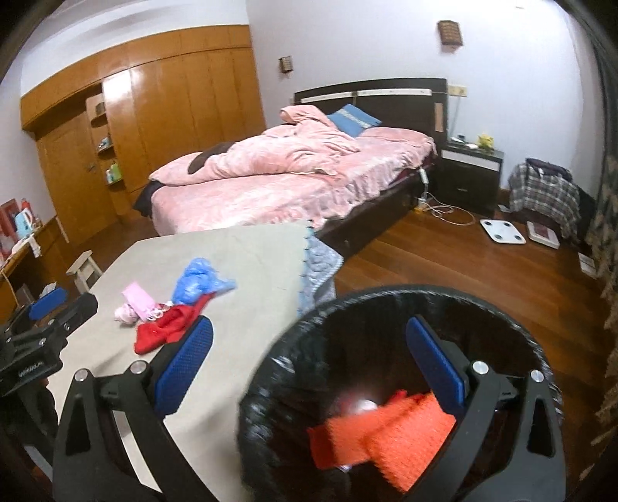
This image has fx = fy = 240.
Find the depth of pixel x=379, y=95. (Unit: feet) 6.0
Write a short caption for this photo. Tidying up in a bedroom
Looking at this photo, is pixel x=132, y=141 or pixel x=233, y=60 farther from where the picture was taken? pixel x=233, y=60
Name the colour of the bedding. Pink
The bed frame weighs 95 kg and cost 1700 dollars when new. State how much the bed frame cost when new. The bed frame cost 1700 dollars when new.
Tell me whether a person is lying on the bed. No, nobody is lying on the bed.
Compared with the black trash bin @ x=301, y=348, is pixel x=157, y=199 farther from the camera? Yes.
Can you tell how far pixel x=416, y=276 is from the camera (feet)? 3.4
